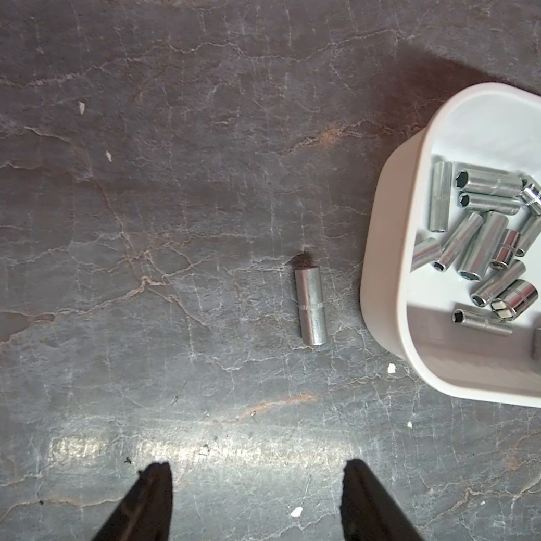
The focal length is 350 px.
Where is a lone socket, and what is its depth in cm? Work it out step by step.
Location: (310, 306)
Edge pixels: (306, 264), (315, 345)
Apparent size = sqrt((315 - 306)**2 + (345 - 264)**2) = 81 px
Actual size ~ 5.0 cm
Depth = focal length * actual size / apparent size = 350 * 5.0 / 81 = 21.6 cm
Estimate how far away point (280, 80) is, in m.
0.231
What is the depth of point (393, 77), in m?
0.250
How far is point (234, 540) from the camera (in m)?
0.235
